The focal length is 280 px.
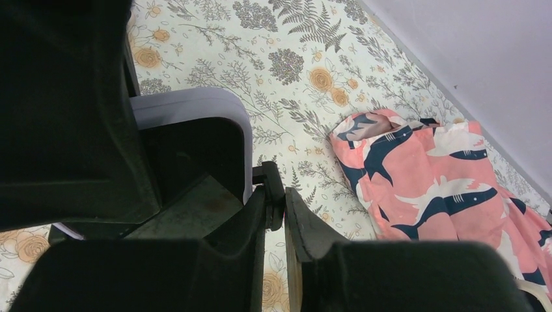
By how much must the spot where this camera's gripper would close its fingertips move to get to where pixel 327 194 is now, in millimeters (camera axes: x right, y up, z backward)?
(70, -33, -254)

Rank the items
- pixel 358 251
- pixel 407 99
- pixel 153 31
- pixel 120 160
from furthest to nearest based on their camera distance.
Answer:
1. pixel 407 99
2. pixel 153 31
3. pixel 120 160
4. pixel 358 251

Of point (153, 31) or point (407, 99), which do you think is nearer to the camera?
point (153, 31)

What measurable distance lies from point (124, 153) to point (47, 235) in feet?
1.027

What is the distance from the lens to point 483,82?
0.499 meters

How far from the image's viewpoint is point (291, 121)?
411mm

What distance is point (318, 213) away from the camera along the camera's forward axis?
1.288 ft

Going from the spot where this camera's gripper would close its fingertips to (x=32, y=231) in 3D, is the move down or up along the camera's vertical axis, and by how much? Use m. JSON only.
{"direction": "down", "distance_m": 0.056}

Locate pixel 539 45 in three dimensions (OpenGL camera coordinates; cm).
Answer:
(38.6, 16.9, -41.3)

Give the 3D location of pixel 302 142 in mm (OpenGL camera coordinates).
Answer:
(34, 25, -409)

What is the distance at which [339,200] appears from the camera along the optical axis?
0.407 metres

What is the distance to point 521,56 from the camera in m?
0.436

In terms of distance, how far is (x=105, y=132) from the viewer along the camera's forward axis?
0.060 metres

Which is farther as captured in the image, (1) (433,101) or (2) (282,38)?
(1) (433,101)

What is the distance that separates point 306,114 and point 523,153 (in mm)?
464

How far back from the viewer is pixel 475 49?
0.469 metres

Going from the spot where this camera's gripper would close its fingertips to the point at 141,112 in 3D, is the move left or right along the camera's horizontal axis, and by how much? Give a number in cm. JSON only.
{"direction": "left", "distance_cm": 3.7}

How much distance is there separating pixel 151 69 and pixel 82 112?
0.352 meters

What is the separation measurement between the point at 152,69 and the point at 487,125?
0.609 metres

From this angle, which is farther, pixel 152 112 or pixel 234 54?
pixel 234 54

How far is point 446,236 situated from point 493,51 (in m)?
0.317

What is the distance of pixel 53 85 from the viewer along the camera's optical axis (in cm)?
4.7

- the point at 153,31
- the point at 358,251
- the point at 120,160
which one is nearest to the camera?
the point at 358,251

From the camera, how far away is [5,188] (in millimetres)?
64

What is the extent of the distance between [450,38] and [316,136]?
30.4 cm

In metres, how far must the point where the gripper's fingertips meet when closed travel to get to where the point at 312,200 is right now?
0.252

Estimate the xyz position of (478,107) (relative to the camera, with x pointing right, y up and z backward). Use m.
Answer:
(0.386, 0.100, -0.539)
